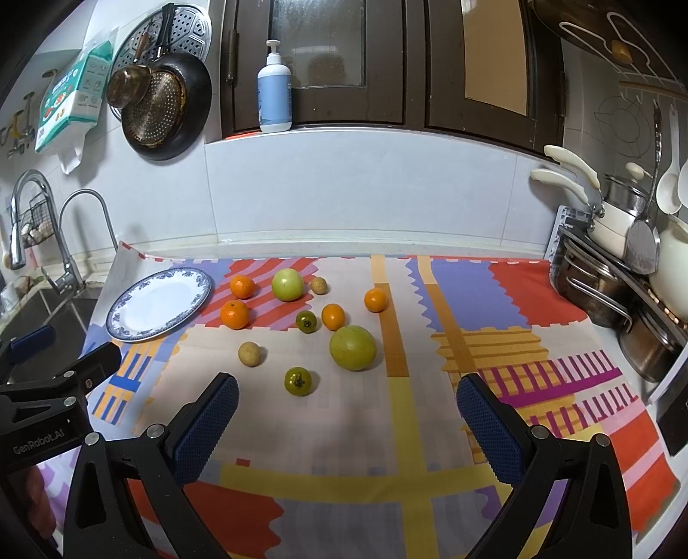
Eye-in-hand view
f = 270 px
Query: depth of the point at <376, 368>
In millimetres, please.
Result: 294 mm
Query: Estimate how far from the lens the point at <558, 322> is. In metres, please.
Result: 0.35 m
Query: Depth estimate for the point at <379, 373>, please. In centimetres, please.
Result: 29 cm
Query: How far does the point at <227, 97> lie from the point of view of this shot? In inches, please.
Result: 15 in
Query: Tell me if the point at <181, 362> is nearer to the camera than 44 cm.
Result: yes
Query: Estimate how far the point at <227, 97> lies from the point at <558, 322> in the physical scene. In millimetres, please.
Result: 751 mm
